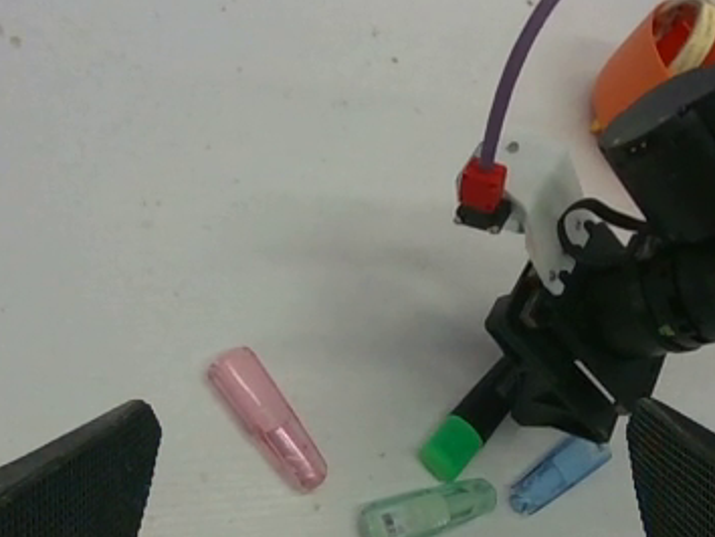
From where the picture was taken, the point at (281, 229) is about 49 cm away.
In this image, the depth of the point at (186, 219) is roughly 47 cm.
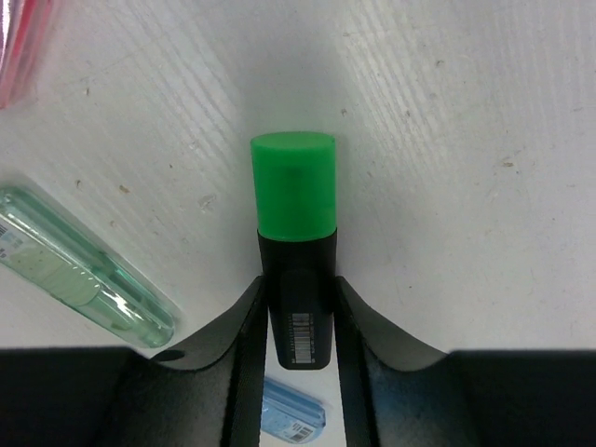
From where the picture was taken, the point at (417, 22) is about 10 cm away.
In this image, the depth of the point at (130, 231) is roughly 14 cm.
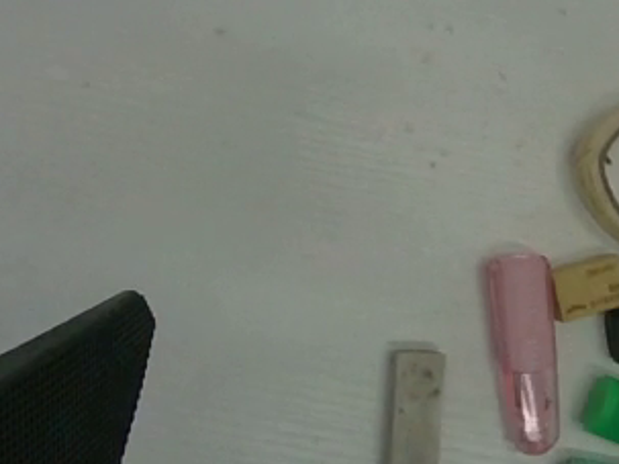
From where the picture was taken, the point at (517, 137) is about 34 cm away.
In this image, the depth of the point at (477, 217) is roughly 34 cm.
